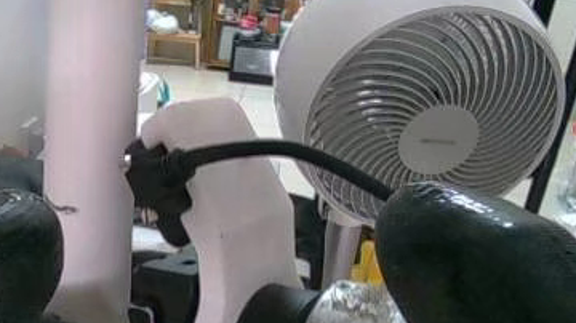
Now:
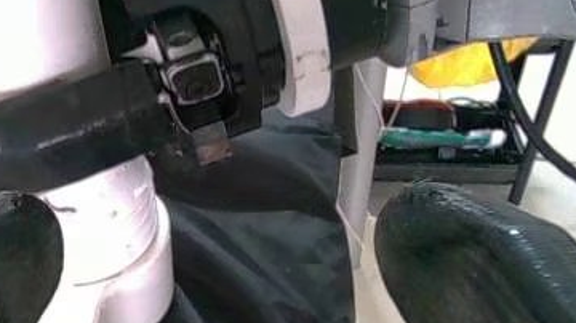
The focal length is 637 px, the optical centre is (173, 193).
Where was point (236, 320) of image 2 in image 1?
out of view
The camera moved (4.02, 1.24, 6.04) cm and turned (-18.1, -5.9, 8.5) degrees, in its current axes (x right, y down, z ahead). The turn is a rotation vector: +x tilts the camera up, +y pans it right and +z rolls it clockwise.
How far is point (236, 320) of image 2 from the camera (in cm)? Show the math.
Same point in image 1: out of view, so can't triangulate
Depth ≈ 22.1 cm
